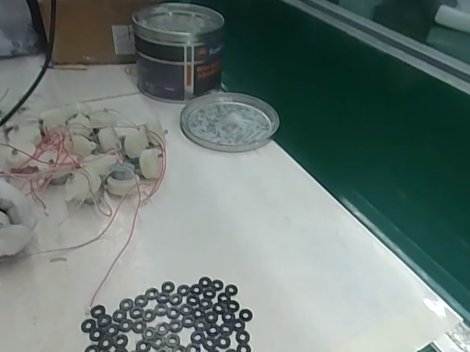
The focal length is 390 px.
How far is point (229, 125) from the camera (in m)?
0.519
